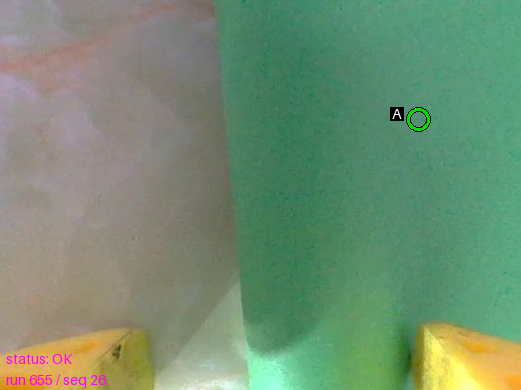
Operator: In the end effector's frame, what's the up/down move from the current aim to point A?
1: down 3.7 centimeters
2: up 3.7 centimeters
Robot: 2: up 3.7 centimeters
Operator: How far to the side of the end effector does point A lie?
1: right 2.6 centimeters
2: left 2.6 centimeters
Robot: 1: right 2.6 centimeters
